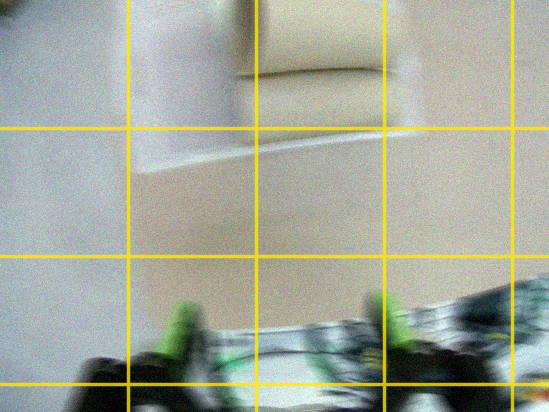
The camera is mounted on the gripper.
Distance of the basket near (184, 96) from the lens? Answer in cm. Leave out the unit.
34.3
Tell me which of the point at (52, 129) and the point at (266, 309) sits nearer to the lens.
point at (266, 309)
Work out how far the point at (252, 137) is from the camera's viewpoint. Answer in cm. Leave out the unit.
27.9
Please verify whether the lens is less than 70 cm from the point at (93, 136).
Nope
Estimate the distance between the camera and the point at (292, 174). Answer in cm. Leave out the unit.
36.1
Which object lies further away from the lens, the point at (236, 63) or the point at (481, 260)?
point at (481, 260)
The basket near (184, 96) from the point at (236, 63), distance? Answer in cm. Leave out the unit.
11.3
